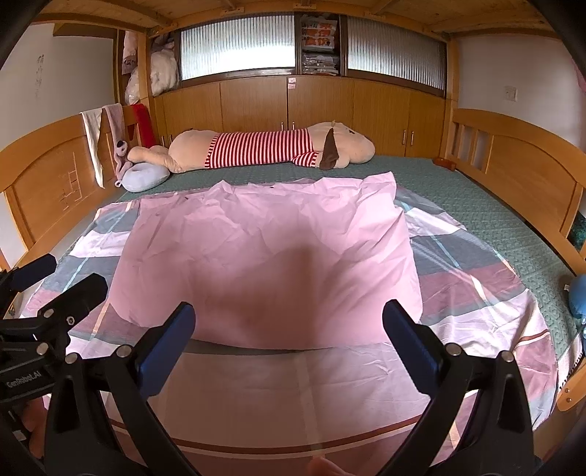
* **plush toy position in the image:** (x=271, y=150)
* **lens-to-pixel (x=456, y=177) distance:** 0.993 metres
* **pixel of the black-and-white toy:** Not in frame
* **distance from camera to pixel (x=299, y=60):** 1.011 metres
